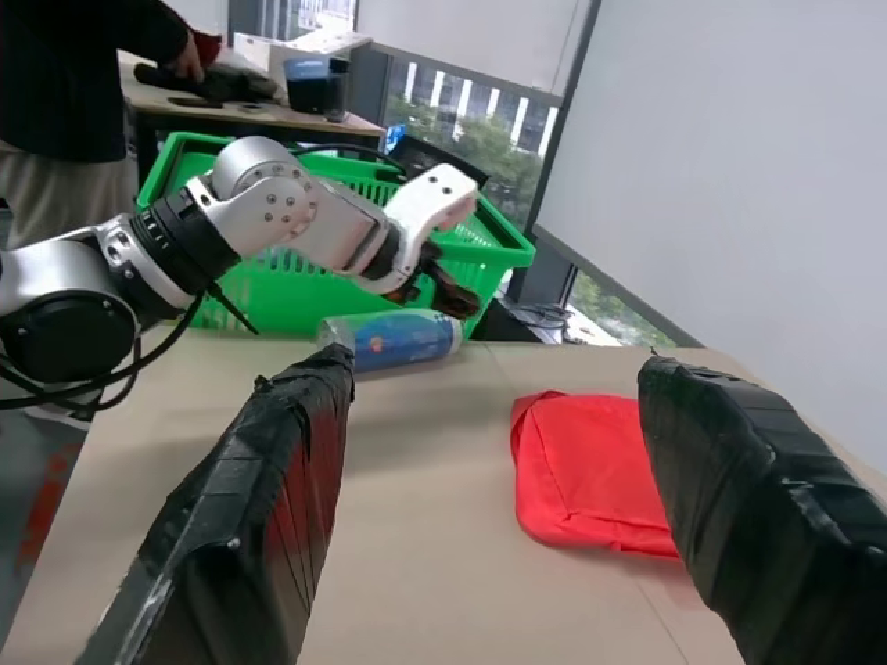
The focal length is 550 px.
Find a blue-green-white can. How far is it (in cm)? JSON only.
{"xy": [390, 340], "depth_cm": 54.2}
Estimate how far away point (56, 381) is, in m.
0.301
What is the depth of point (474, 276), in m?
0.608
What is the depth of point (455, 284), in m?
0.508
